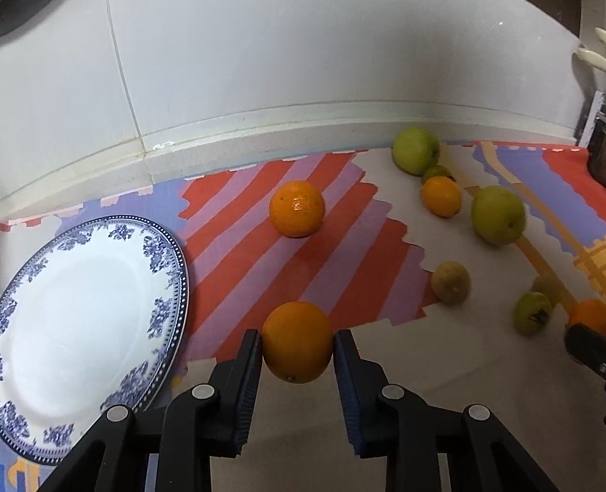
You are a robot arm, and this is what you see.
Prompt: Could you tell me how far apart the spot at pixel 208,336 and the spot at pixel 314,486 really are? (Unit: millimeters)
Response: Around 104 mm, point to point.

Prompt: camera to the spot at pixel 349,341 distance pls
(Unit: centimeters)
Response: It's about 10.6 cm away.

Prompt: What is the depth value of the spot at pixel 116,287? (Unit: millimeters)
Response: I'd estimate 182 mm.

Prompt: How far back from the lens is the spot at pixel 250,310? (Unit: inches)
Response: I'd estimate 6.8 in.

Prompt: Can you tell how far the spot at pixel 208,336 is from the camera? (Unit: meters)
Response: 0.161 m or so.

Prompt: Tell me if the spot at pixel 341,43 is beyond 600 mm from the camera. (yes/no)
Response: No

